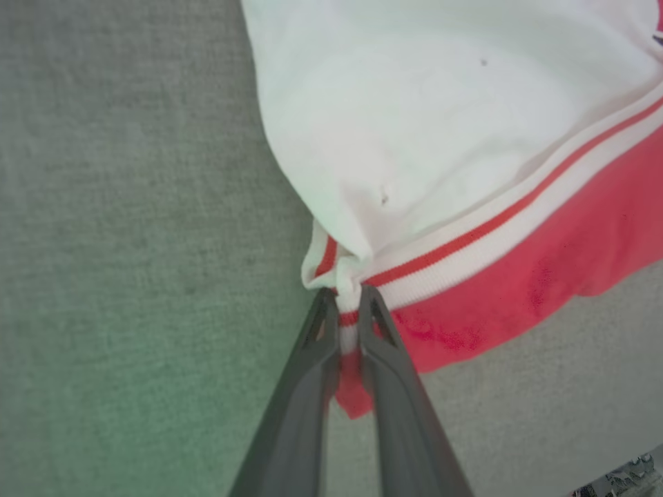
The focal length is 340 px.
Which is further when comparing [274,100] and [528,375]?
[528,375]

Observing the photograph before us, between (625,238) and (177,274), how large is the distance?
0.169 m

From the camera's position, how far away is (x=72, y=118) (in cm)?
9.3

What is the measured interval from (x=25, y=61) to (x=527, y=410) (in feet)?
0.713

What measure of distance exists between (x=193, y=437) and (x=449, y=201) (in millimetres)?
112

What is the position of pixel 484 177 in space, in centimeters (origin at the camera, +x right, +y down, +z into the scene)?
(5.0, -2.3, 10.7)

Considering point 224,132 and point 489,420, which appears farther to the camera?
point 489,420

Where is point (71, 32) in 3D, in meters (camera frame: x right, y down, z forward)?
(-0.070, -0.058, 0.091)

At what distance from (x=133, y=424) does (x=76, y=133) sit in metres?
0.087

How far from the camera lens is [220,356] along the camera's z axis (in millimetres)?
109

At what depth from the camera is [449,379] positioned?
0.133m

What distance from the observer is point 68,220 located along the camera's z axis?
9.6cm

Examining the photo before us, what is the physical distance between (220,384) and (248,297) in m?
0.030

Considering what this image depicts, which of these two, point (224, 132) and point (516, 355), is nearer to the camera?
point (224, 132)

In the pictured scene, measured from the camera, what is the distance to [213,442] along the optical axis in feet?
0.375

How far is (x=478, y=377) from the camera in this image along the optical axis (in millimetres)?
136

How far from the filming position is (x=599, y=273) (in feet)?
0.427

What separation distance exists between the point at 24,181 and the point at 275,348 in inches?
3.32

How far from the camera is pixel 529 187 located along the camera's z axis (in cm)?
11.3

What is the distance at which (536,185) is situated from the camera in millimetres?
113

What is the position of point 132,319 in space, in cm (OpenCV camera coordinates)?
(-5.8, 2.1, 10.2)
